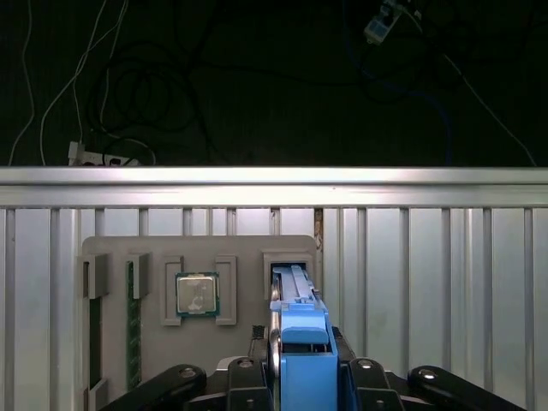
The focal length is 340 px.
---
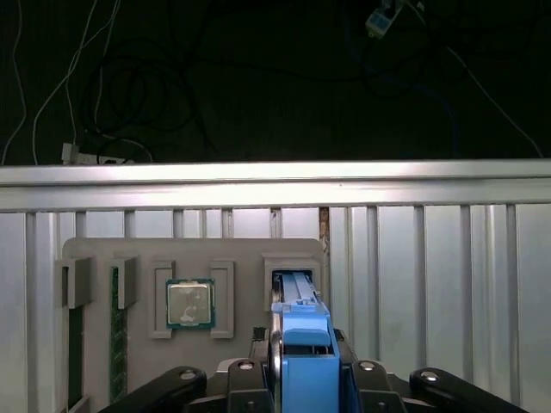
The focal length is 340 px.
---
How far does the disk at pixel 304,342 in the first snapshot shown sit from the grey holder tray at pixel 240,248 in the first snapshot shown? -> 17.4 centimeters
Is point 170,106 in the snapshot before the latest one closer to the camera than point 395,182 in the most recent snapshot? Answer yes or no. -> no
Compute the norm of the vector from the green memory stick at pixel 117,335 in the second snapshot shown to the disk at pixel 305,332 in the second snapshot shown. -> 18.6 centimeters
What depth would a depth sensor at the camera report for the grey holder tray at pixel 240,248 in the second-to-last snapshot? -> 29.9 centimeters
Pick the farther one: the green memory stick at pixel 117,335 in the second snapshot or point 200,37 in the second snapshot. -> point 200,37 in the second snapshot
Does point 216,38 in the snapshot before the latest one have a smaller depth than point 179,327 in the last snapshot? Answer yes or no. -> no
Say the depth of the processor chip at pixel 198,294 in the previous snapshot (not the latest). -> 28.6 centimeters
